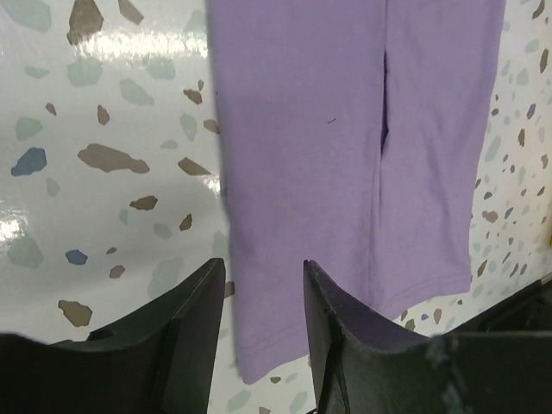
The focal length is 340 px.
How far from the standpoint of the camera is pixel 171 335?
0.073 m

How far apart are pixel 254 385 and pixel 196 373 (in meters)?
0.173

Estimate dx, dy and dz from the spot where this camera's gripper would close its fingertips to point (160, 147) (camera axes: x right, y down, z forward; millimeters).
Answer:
(-53, -56, 23)

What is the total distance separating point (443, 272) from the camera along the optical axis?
323 millimetres

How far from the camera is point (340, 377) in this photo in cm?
6.2

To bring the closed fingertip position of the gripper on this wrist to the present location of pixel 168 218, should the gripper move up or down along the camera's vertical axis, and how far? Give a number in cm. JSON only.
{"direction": "up", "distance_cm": 2.0}

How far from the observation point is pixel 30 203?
150mm

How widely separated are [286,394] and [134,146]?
0.219 m

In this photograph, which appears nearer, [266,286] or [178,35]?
[178,35]

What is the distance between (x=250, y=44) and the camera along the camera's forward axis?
178 mm

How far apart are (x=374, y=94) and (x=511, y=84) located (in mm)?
162

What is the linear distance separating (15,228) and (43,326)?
5.2 cm

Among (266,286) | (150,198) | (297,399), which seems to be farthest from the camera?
(297,399)

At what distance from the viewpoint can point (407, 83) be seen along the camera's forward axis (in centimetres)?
23.8

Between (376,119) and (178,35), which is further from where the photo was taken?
(376,119)

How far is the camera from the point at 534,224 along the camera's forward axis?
391mm

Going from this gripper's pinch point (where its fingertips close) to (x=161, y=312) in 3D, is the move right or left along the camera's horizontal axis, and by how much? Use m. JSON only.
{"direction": "left", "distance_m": 0.023}

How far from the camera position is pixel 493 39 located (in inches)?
10.63

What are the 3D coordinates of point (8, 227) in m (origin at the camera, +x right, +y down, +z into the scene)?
(-0.122, 0.008, 0.149)

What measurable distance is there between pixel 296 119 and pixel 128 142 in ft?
0.314

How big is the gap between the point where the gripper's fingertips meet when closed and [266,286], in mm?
83

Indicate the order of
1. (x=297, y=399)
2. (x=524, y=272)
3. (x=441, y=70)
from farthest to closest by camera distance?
1. (x=524, y=272)
2. (x=297, y=399)
3. (x=441, y=70)

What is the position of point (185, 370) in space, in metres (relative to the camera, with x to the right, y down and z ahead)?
(-0.024, 0.040, 0.084)

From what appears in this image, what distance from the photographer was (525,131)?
33.0 cm

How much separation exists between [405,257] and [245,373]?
16.1 centimetres

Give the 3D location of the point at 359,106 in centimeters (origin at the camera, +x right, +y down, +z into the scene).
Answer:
(5.2, -6.9, 22.3)

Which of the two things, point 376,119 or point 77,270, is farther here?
point 376,119
